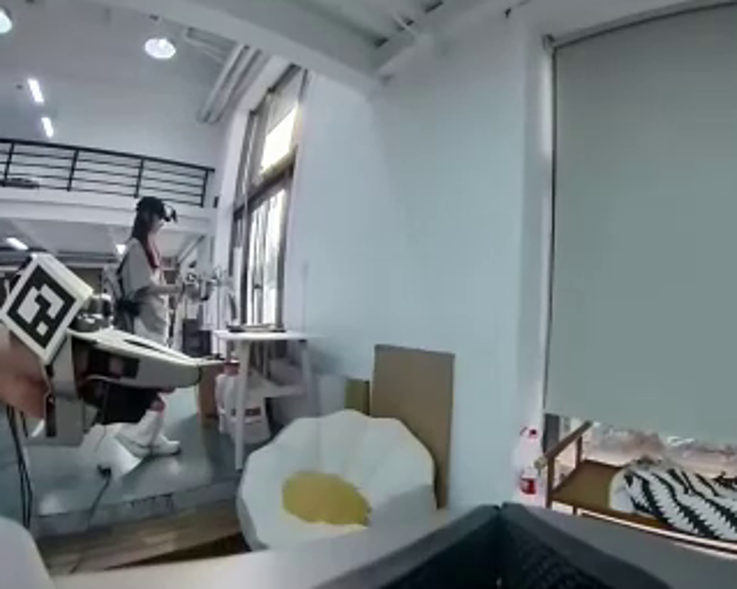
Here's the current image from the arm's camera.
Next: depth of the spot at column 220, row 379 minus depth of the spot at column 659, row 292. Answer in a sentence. Behind the spot at column 659, row 292, at a greater camera distance, sits the spot at column 220, row 379, by 1.64 meters.
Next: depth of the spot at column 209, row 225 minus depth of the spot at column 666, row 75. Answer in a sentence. Behind the spot at column 666, row 75, at a greater camera distance, sits the spot at column 209, row 225, by 5.34 meters.
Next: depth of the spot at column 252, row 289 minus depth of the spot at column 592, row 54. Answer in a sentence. Behind the spot at column 592, row 54, at a greater camera distance, sits the spot at column 252, row 289, by 3.61 meters.
